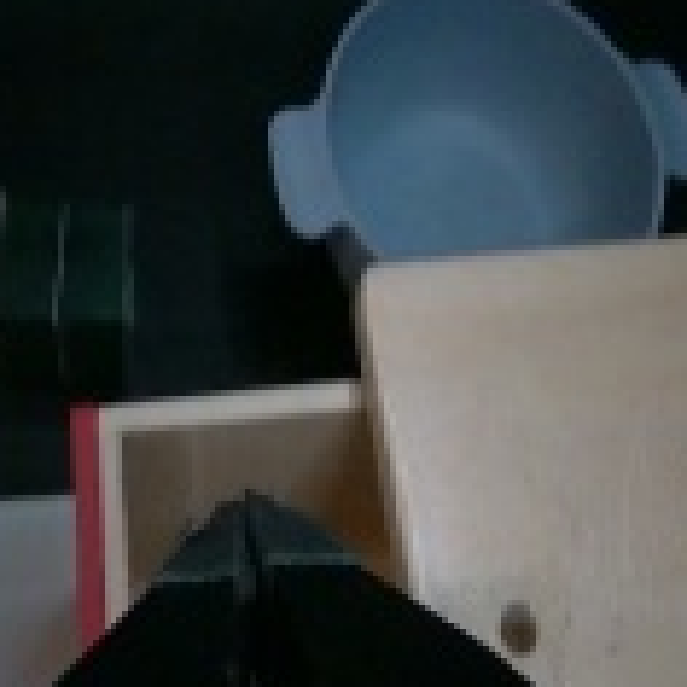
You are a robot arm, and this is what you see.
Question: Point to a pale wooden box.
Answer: (649, 480)

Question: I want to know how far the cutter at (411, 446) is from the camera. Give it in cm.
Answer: I don't see the cutter anywhere in the frame.

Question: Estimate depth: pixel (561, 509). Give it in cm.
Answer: Around 21.5 centimeters.

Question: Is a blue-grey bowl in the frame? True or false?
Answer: True.

